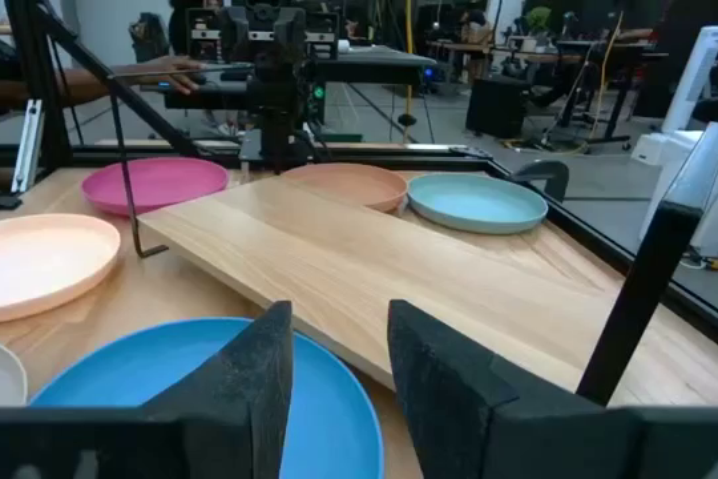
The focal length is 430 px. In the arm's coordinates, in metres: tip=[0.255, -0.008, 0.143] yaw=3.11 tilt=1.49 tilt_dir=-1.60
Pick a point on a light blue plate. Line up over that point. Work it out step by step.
Light blue plate: pixel (122, 374)
Going straight down, the gripper lands: below the image
Gap right in the image ≈ -0.127 m
Gap up in the image ≈ 0.129 m
Image right, in the arm's axes = (cos(yaw), sin(yaw)) = (cos(3.11), sin(3.11)) = (-1.000, 0.032)
Image up, in the arm's axes = (-sin(yaw), cos(yaw)) = (-0.032, -1.000)
Move = gap right · image right + gap up · image up = -0.127 · (-1.000, 0.032) + 0.129 · (-0.032, -1.000) = (0.123, -0.133) m
Goal = tip + move = (0.255, -0.008) + (0.123, -0.133) = (0.378, -0.141) m
Length of the move = √(0.123² + (-0.133)²) = 0.181 m
Lined up already (within 0.02 m)? 0.181 ≥ 0.02, so no
